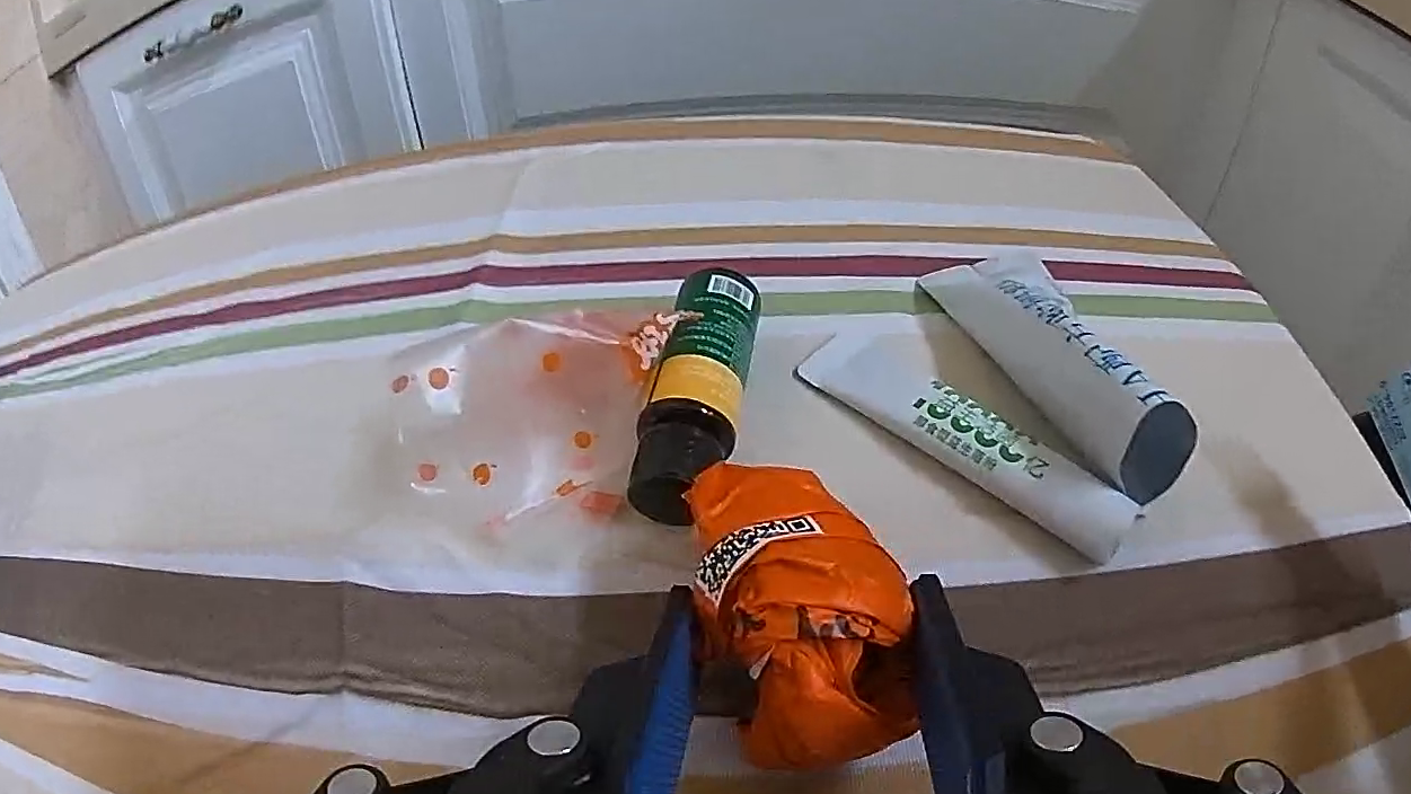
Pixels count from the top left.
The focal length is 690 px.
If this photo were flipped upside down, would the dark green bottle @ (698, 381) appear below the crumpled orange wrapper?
yes
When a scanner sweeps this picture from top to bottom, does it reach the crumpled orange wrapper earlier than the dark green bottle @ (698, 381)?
no
